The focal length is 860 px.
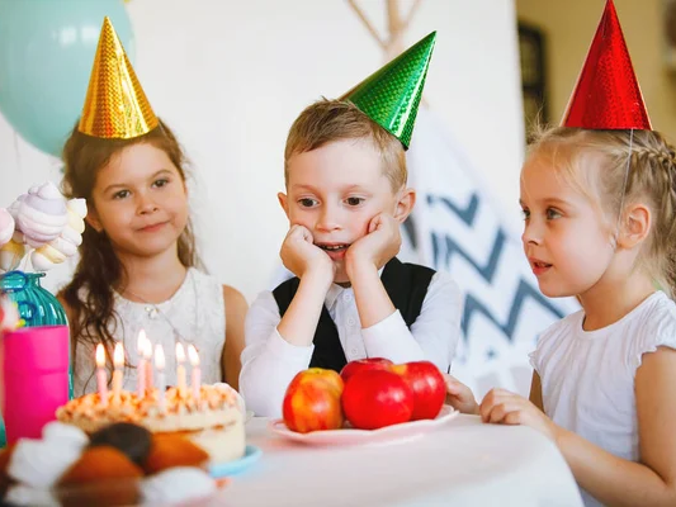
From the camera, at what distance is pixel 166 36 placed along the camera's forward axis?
2.57 m

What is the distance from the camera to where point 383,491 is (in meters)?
0.73

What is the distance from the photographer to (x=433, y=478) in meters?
0.77

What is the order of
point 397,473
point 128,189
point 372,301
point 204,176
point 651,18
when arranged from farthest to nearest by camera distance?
point 651,18, point 204,176, point 128,189, point 372,301, point 397,473

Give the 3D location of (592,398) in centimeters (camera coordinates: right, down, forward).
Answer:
(37, 21, 126)

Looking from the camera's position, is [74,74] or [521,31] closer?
[74,74]

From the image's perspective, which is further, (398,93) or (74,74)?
(74,74)

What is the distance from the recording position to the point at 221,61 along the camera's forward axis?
265 centimetres

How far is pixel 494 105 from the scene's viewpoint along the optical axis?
310 cm

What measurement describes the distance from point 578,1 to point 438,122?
14.3ft

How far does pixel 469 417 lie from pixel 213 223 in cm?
165

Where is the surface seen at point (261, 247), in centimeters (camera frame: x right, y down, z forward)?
(-24, -2, 269)

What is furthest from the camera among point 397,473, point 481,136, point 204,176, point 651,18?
point 651,18

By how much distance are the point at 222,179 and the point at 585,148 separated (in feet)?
4.96

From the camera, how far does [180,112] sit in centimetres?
259

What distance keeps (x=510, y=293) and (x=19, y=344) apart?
6.13 ft

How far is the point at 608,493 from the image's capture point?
110cm

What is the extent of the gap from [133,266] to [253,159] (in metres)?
0.74

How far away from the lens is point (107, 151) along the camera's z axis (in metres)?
2.01

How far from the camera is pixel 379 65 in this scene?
2889 millimetres

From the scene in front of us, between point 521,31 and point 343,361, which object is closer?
point 343,361

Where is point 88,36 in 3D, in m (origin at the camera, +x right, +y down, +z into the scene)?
(-0.62, -0.54, 2.16)

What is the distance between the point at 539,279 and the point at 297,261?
41cm
